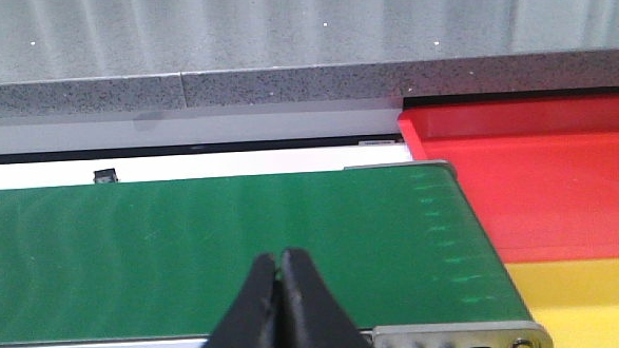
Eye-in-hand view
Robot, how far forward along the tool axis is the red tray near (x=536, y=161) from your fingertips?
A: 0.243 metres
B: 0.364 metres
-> B
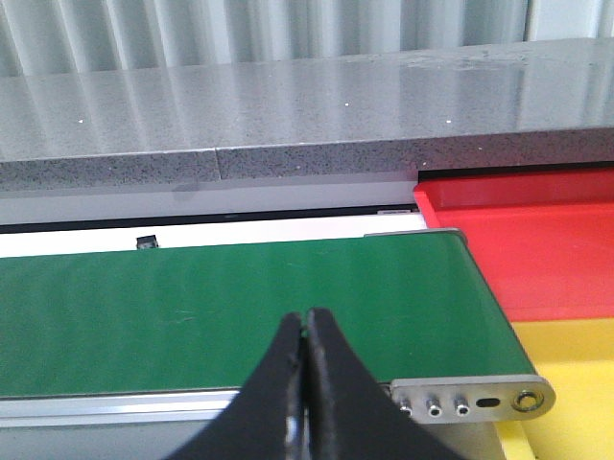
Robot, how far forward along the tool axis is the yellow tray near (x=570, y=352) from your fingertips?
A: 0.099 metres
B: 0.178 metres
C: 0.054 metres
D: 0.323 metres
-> B
